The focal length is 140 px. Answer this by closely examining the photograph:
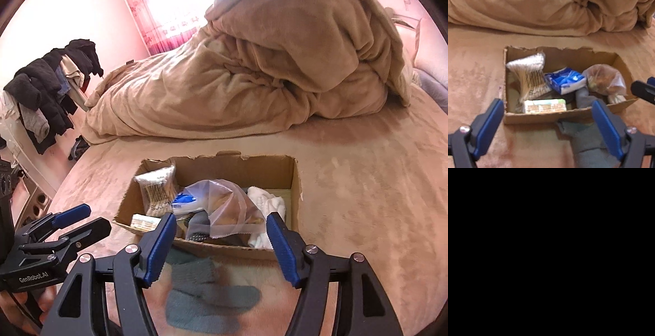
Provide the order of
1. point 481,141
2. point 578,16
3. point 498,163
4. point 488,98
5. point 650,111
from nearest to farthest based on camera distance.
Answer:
point 481,141
point 498,163
point 488,98
point 650,111
point 578,16

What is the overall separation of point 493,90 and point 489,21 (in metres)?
0.21

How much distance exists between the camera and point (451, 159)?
16.4 cm

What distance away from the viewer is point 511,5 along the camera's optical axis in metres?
0.31

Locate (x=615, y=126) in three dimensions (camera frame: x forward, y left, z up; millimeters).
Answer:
(86, -44, -30)

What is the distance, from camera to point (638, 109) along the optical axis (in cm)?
30.1

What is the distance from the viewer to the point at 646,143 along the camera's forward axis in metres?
0.07

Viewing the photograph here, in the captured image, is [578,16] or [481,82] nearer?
[481,82]

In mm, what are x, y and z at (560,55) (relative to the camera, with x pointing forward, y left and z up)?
(272, -18, 55)

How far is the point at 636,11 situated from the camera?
0.47 metres

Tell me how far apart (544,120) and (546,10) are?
0.28 meters

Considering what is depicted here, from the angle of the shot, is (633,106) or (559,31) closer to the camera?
(633,106)

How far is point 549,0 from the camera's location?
32.1 cm

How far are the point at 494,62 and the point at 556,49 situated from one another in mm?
143

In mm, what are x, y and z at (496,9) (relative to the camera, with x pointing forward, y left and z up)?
(312, 145, 192)

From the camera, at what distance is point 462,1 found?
11.17 inches

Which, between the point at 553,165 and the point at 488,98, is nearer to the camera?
the point at 553,165

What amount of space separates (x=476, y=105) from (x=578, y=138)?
183 mm

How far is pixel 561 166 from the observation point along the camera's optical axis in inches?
8.13

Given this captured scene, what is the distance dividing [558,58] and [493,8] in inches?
8.85

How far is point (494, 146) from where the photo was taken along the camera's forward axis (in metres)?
0.20

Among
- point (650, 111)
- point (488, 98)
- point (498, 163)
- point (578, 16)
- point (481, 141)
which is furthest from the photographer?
point (578, 16)

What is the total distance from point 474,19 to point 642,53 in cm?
59.9
